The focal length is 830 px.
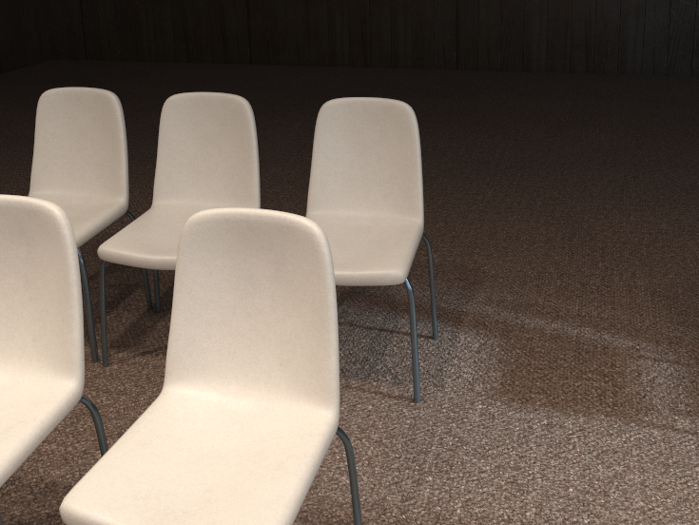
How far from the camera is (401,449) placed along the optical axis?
262 centimetres

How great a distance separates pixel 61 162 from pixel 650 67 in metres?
5.78

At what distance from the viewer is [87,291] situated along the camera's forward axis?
119 inches

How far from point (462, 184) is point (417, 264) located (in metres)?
1.14

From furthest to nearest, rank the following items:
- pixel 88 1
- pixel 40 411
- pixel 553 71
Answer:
pixel 88 1 > pixel 553 71 > pixel 40 411

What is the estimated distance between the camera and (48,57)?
893 cm

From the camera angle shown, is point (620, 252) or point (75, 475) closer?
point (75, 475)

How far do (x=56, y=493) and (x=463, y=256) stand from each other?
2.03 m

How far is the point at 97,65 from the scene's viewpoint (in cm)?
860

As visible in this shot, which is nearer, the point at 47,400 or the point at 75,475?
the point at 47,400

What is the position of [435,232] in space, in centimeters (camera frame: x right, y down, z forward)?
(42, -15, 414)

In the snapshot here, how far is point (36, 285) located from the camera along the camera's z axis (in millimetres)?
2122

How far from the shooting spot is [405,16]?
7.78 m

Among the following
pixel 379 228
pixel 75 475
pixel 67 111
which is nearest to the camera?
pixel 75 475

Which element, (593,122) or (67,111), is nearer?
(67,111)

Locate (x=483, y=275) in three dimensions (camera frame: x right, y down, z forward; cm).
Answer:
(58, 5, 368)

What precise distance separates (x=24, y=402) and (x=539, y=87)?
5831 millimetres

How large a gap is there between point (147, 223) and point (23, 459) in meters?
1.28

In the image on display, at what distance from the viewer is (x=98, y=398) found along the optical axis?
291 cm

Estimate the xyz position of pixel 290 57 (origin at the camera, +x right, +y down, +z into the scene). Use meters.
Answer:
(-0.60, -2.06, 8.26)

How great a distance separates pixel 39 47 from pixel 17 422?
7.76m

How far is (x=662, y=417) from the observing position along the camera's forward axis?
272cm

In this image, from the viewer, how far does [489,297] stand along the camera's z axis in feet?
11.4
